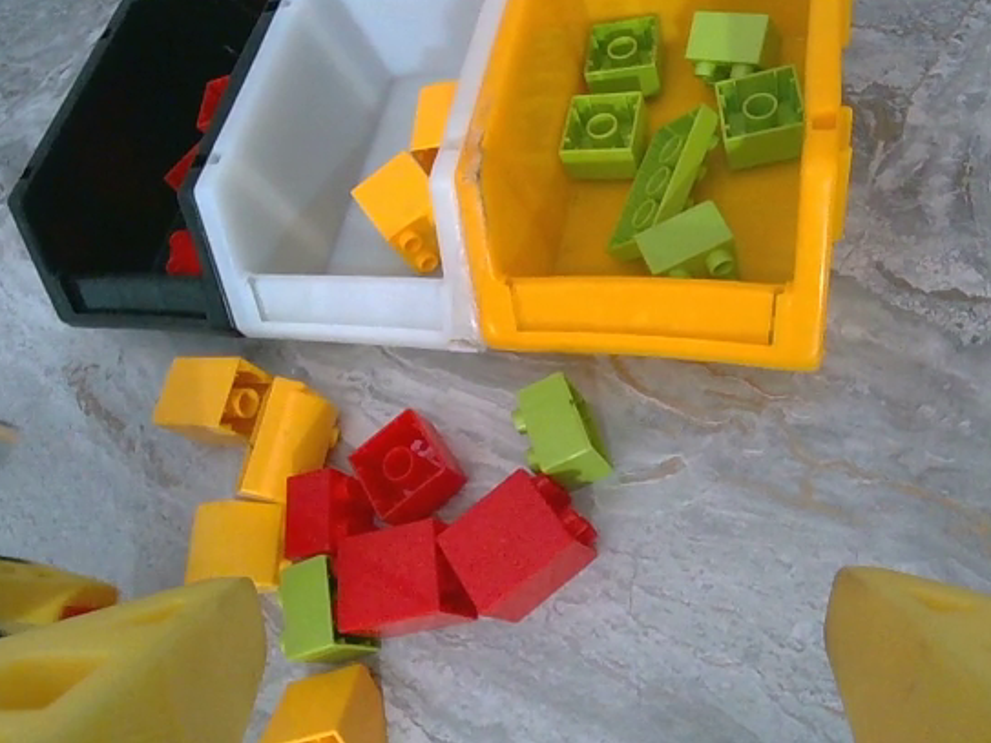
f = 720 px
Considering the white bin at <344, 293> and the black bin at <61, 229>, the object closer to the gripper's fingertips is the white bin.
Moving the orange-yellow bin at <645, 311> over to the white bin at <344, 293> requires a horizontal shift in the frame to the left.
